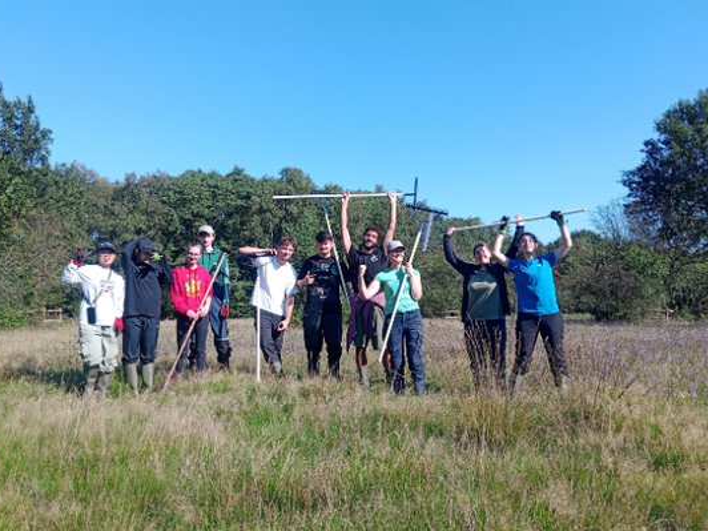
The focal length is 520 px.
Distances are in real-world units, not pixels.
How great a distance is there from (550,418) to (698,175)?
3215 cm

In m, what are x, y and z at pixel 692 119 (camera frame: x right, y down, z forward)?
(20.17, -8.72, 31.56)

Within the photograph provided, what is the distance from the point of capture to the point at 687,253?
24.0m

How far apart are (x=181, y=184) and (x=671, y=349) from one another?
113 ft

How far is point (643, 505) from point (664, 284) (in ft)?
77.1

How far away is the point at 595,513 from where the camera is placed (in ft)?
9.06

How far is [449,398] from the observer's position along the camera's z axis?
16.2ft

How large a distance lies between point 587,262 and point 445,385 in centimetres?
1763

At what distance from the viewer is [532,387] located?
15.5ft

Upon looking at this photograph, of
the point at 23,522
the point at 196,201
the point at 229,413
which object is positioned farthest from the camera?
the point at 196,201

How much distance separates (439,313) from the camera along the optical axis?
2758cm

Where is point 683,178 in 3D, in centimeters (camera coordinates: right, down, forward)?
(1903, -500, 3061)

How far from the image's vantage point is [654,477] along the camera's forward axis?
10.7 ft

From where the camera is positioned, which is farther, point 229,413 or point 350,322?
point 350,322

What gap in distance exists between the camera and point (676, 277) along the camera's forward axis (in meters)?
23.2

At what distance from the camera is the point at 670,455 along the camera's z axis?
3.59m

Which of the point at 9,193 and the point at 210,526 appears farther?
the point at 9,193

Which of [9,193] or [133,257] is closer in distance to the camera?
[133,257]

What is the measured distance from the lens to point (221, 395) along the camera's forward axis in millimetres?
5462

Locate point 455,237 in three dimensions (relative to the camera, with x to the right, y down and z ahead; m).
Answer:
(7.70, -2.12, 39.68)

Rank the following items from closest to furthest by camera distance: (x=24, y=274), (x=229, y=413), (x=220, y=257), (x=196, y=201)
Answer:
1. (x=229, y=413)
2. (x=220, y=257)
3. (x=24, y=274)
4. (x=196, y=201)

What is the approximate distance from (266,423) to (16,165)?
36139 mm

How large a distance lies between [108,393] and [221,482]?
3.28m
